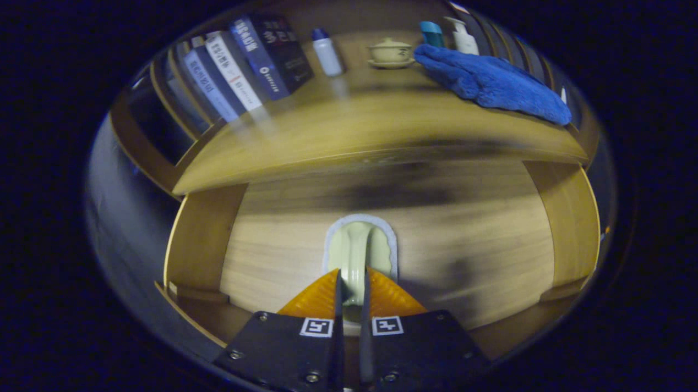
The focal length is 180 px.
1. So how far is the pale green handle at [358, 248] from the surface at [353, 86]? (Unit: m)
Just about 0.221 m.
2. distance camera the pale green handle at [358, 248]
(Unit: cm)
It's about 14.0 cm away.
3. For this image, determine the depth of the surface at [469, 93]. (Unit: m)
Around 0.103 m.
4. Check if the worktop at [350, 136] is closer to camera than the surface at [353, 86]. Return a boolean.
true
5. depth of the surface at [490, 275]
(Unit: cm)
Maybe 13.8 cm.
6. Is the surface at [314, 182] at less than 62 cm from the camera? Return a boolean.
true
